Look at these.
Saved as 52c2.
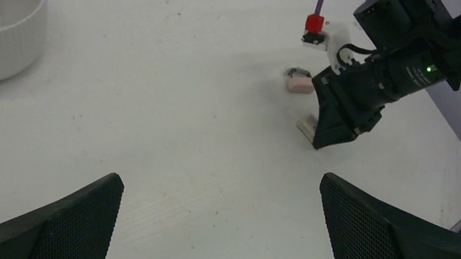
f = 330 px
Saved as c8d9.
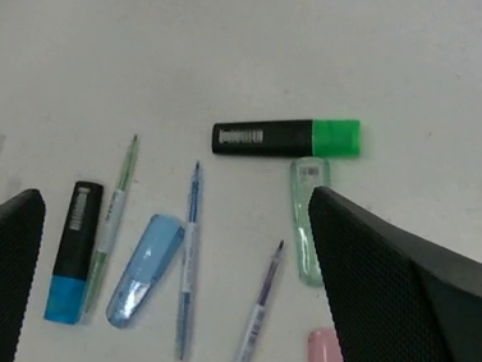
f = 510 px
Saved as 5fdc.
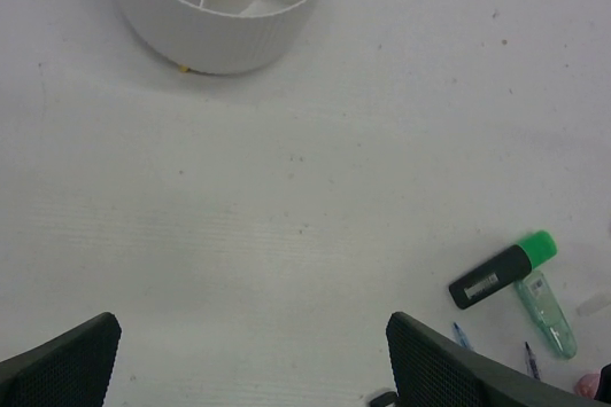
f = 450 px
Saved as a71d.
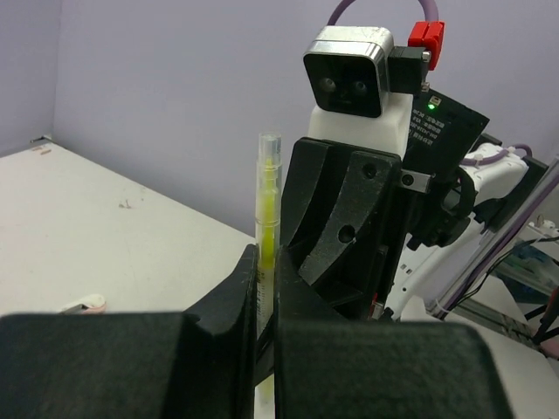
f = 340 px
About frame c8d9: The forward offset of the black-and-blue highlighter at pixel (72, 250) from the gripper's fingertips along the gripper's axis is 8.6 cm.
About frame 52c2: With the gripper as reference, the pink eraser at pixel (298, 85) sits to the right.
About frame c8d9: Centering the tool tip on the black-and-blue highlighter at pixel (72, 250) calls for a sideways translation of 8.0 cm left.
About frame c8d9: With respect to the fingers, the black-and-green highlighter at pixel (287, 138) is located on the right.
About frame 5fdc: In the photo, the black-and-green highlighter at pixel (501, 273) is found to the right of the gripper.
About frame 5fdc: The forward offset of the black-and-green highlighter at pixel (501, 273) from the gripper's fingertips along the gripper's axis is 16.4 cm.
